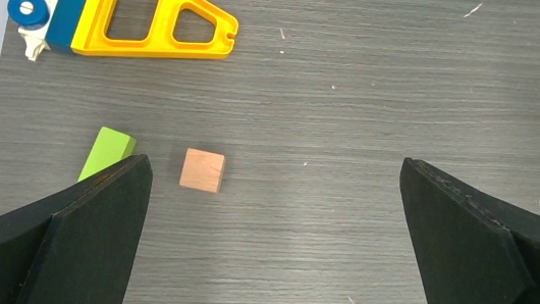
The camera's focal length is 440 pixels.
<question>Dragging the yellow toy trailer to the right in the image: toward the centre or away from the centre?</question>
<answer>Toward the centre.</answer>
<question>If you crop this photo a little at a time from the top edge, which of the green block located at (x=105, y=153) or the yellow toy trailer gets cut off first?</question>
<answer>The yellow toy trailer.</answer>
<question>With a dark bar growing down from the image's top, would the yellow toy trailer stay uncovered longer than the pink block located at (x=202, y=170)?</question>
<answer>No.</answer>
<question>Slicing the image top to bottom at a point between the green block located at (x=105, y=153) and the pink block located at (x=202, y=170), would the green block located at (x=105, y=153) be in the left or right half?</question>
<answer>Left.</answer>
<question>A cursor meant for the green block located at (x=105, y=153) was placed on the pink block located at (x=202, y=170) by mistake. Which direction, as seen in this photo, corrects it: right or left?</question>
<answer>Left.</answer>
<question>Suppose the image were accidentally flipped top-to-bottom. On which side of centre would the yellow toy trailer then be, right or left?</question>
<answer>Left.</answer>
